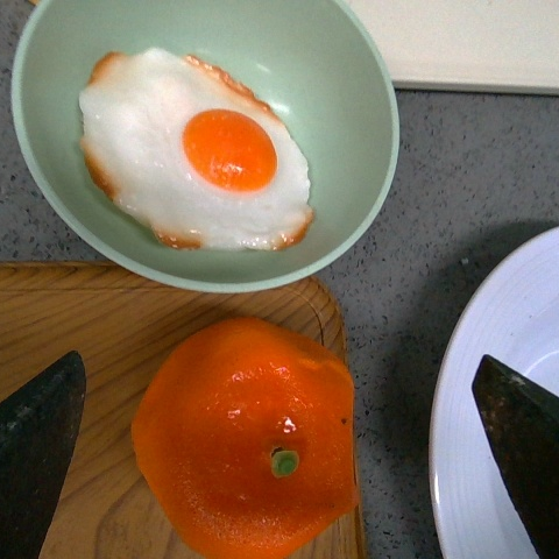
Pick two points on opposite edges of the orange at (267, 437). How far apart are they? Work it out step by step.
True span ≈ 6.3 cm
Endpoints: (134, 445), (352, 433)
Span in pixels = √((352 - 134)² + (445 - 433)²) = 218 px
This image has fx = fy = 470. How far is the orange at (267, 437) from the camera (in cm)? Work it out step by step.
Depth = focal length × true span / span in pixels = 470 × 6.3 / 218 = 13.6 cm
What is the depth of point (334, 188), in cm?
19.0
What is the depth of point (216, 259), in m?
0.17
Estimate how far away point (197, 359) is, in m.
0.14
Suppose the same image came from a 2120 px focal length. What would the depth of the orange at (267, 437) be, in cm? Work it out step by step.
Depth = focal length × true span / span in pixels = 2120 × 6.3 / 218 = 61.3 cm
